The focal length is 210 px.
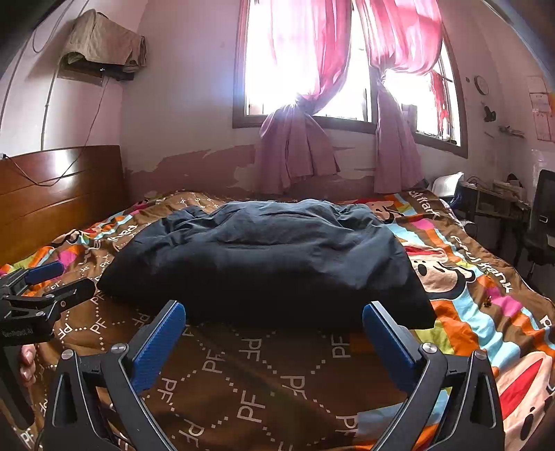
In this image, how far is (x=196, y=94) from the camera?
1.065 metres

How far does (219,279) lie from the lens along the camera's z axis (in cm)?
25.4

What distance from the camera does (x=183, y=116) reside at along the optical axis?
3.660ft

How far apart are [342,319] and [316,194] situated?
1.068 metres

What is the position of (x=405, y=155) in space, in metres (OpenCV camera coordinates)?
(0.810, -0.520, 1.050)

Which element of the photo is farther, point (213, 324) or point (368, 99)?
point (368, 99)

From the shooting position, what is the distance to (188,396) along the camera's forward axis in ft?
0.552

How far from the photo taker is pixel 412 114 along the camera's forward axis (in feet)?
3.346

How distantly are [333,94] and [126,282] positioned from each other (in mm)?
1333

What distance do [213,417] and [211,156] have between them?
1308 mm

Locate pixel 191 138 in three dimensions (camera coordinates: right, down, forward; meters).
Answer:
(-0.519, -0.645, 1.172)

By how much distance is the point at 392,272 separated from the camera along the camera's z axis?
0.232 m

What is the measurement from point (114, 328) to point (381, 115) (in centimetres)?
150.7

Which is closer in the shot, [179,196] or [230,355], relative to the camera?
[230,355]

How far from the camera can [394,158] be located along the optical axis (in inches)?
42.20

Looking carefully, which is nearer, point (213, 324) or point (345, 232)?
point (213, 324)

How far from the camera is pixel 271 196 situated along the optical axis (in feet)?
3.827
